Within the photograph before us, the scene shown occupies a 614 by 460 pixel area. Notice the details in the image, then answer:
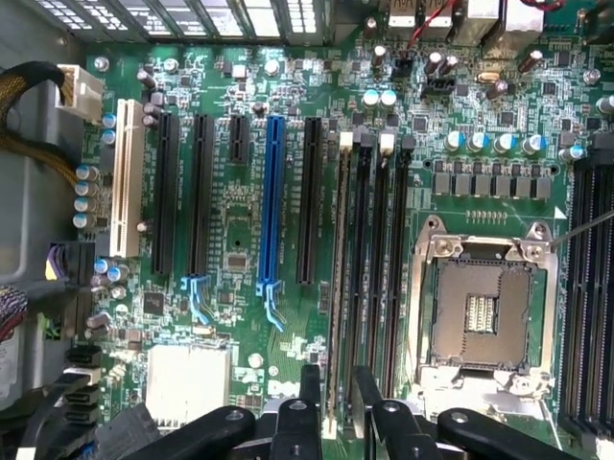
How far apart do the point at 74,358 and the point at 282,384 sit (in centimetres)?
12.0

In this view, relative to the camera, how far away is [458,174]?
0.200 meters

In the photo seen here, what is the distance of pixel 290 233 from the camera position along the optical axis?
0.695ft

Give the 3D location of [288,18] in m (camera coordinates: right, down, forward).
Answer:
(-0.009, -0.107, 0.186)

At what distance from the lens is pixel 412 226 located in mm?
207

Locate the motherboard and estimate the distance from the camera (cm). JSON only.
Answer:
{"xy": [230, 249], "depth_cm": 21.5}

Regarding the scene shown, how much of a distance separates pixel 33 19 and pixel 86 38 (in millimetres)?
28

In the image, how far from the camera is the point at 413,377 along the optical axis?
0.205 metres

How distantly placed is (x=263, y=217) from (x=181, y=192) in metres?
0.051

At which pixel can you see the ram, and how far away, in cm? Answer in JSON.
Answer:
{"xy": [338, 268], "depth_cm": 20.8}

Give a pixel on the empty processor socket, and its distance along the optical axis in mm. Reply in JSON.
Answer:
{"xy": [480, 311], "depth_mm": 203}

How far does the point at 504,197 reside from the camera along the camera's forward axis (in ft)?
0.665

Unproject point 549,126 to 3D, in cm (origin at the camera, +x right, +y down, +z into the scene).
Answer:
(13.1, -5.8, 20.1)

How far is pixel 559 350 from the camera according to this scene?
7.92 inches

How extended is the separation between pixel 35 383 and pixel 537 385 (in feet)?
0.904

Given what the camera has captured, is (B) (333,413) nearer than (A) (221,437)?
No

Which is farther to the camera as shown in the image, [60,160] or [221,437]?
[60,160]

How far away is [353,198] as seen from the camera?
207 mm

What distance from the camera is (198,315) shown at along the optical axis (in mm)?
200
